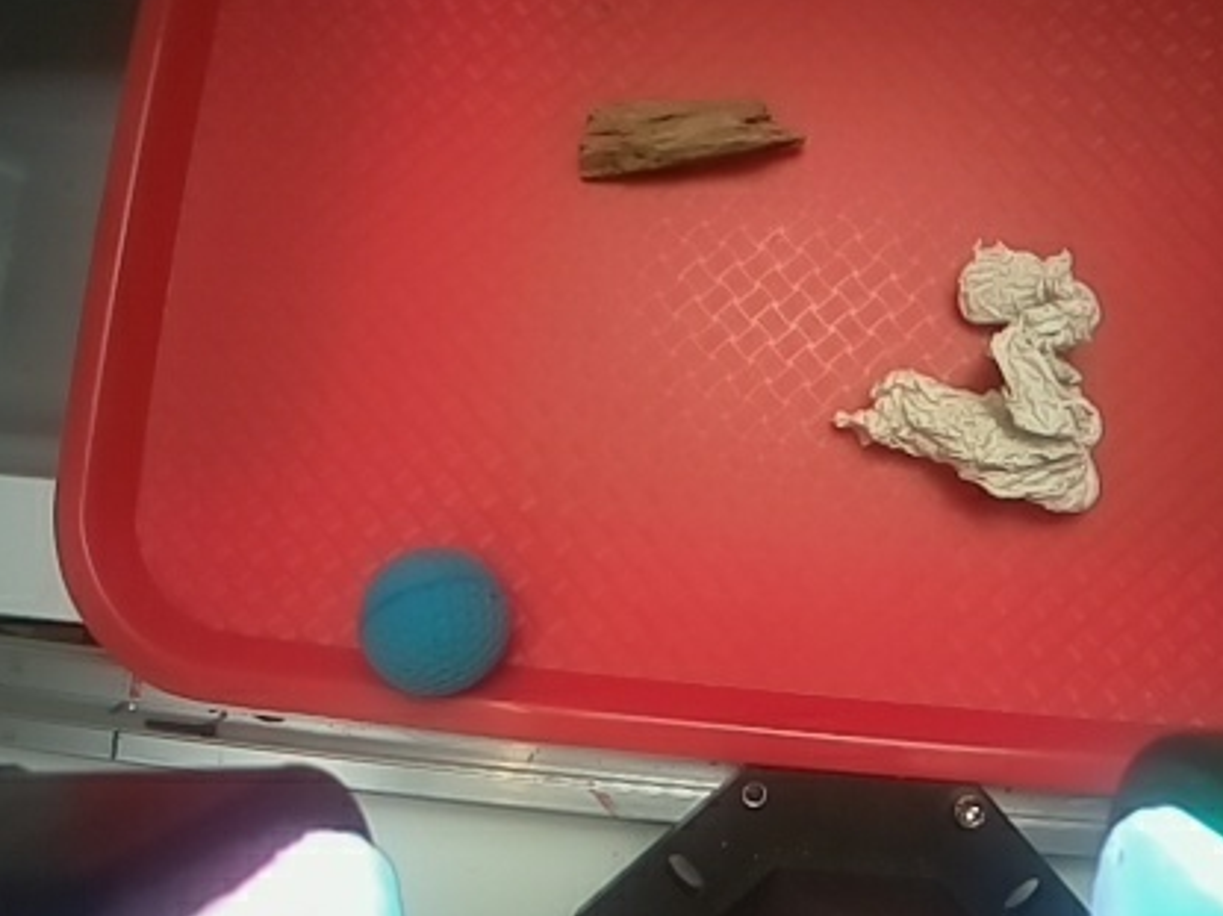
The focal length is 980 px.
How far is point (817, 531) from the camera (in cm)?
28.9
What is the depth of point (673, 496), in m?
0.290
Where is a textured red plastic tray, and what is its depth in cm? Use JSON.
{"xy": [708, 628], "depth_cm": 28.7}
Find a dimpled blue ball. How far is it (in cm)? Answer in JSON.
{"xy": [437, 619], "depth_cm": 26.1}
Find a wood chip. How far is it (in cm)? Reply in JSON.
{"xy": [685, 142], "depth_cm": 28.7}
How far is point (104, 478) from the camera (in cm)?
28.5
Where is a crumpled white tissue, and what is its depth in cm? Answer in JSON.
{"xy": [1041, 396], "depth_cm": 26.5}
